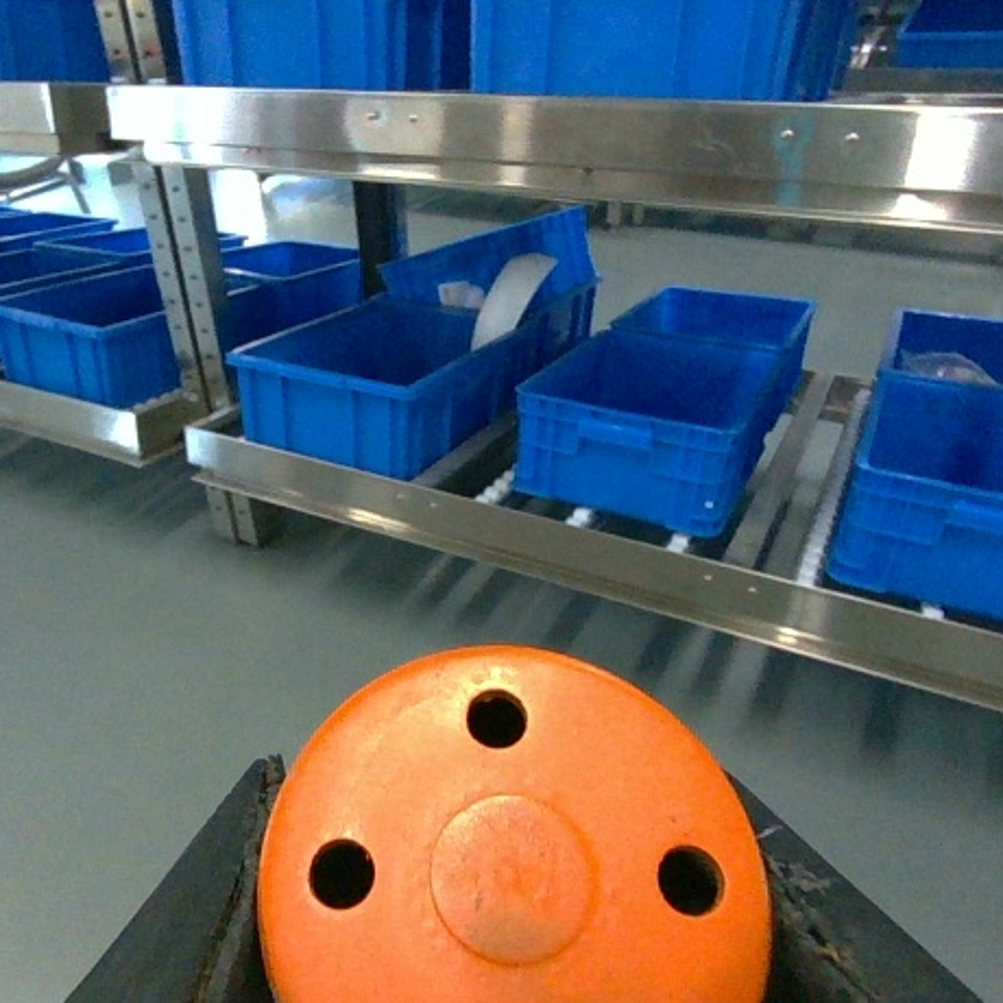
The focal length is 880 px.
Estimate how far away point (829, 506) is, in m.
1.348
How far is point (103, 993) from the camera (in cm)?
6.6
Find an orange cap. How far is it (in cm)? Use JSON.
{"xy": [513, 862], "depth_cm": 6.9}
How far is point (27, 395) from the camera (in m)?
1.764
